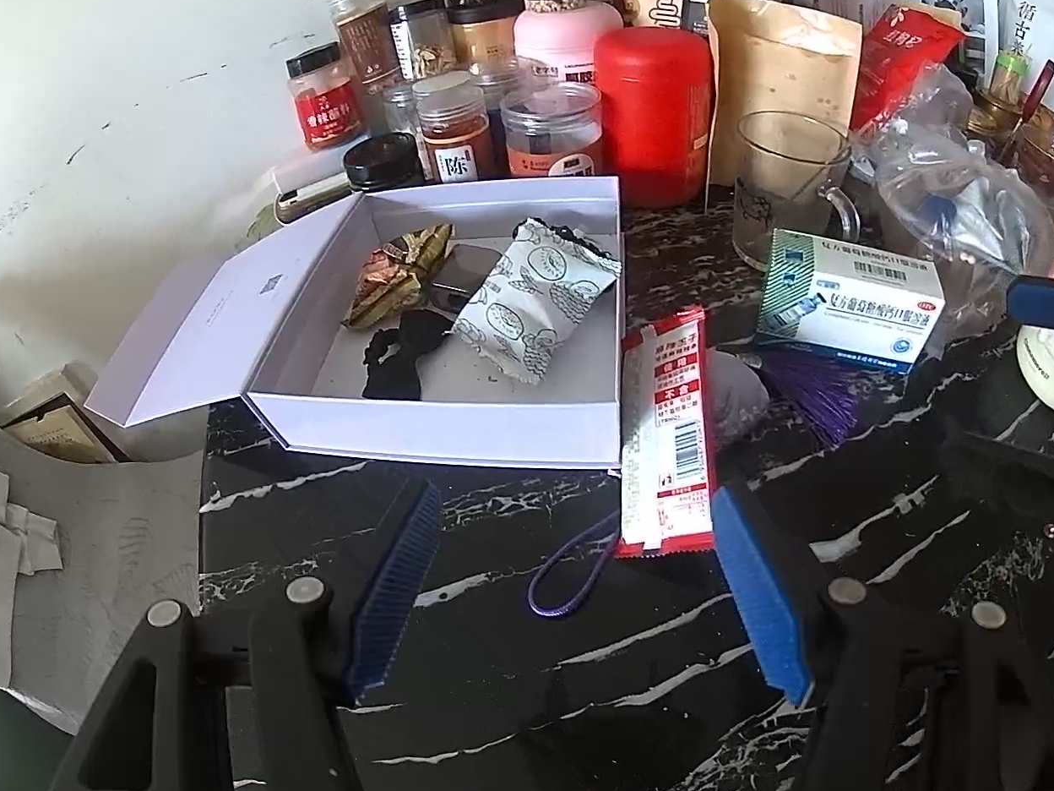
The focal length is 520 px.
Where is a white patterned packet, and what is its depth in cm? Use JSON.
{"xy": [531, 308], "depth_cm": 31.6}
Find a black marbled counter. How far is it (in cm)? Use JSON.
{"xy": [586, 688], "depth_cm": 20.9}
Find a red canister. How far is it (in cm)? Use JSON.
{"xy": [654, 117], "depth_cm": 40.0}
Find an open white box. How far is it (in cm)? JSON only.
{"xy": [451, 430], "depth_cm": 27.5}
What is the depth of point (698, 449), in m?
0.252
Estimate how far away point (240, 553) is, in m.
0.259
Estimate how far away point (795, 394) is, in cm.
31.1
